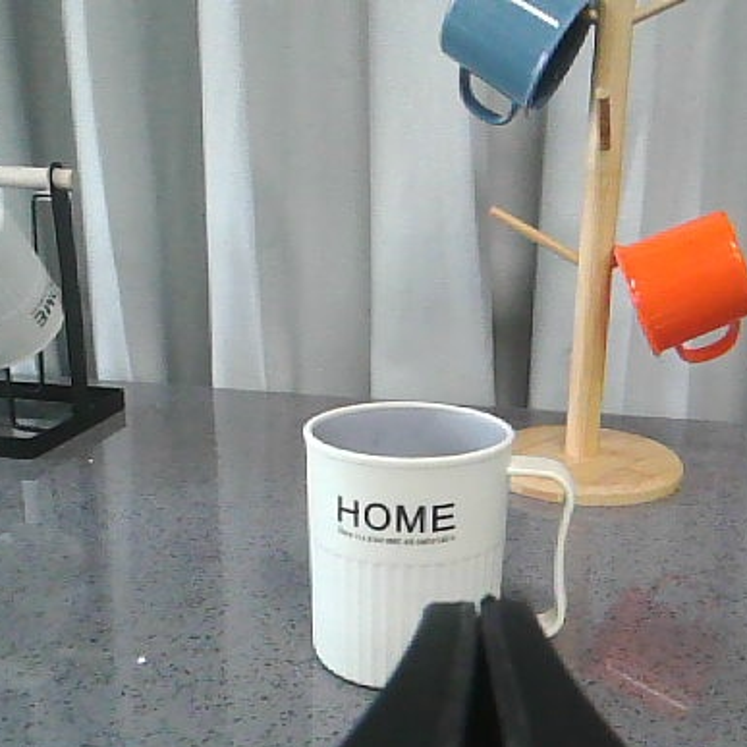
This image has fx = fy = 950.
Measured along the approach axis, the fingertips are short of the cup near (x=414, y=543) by 21.5 cm.
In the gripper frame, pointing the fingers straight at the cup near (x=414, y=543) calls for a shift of 2.7 cm left and 8.7 cm down.
